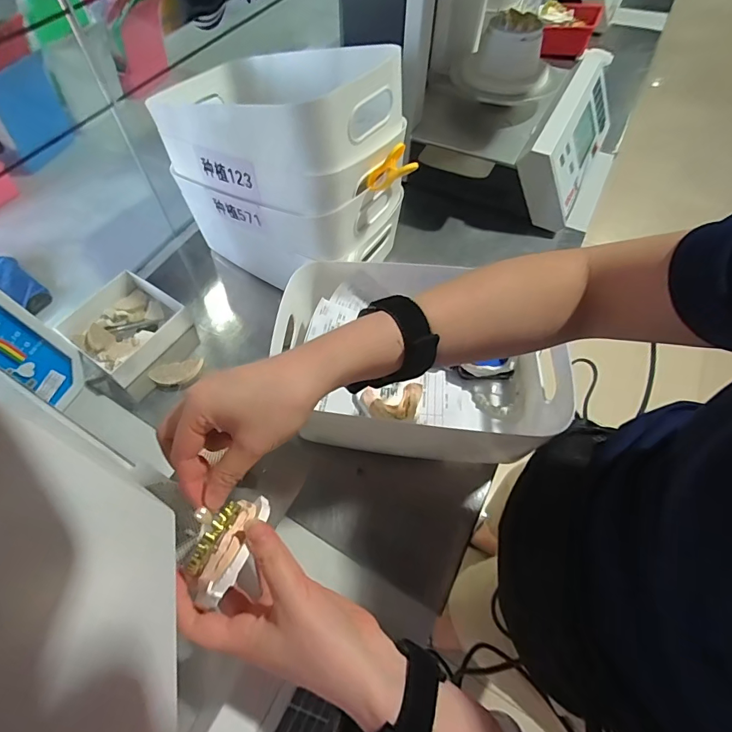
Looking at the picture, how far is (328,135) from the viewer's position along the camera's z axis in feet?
1.338

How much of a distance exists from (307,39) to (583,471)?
1210mm

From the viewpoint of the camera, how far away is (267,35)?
107.8 cm

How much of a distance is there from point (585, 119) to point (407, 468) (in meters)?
0.651

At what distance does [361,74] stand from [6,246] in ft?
2.345

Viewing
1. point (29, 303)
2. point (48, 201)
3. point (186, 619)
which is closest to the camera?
point (186, 619)

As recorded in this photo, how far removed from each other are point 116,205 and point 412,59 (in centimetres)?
62.0

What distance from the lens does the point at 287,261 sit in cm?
55.6

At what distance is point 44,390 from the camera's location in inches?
20.63

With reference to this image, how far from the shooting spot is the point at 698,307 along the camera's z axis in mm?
260

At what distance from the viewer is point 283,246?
531 mm

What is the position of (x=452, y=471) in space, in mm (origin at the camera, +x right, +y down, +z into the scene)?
(96, 117, 525)

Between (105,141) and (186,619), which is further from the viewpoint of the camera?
(105,141)

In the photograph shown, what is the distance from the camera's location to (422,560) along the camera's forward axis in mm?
478

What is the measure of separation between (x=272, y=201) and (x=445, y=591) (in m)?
0.454

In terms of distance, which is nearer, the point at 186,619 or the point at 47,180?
the point at 186,619

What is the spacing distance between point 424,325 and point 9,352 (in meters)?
0.512

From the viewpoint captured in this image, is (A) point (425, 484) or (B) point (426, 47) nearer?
(A) point (425, 484)

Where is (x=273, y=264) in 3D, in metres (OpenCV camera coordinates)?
(-0.131, -0.143, 0.583)

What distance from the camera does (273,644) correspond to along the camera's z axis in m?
0.267

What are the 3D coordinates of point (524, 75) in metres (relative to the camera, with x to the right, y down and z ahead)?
(0.249, -0.460, 0.659)

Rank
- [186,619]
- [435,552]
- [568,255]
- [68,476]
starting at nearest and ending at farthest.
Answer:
[68,476], [186,619], [568,255], [435,552]

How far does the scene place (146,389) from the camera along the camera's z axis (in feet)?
1.858
